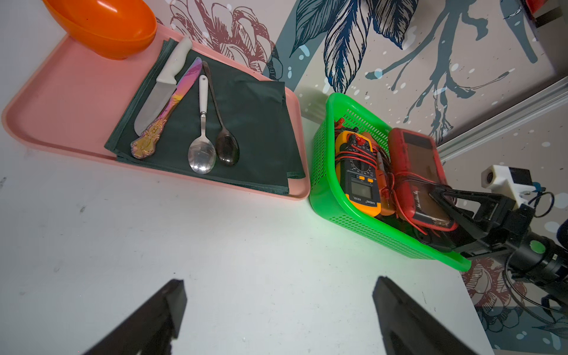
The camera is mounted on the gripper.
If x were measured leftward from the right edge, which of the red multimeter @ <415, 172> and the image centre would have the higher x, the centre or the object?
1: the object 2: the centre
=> 2
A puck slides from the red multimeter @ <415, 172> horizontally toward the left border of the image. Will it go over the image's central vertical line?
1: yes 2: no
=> 1
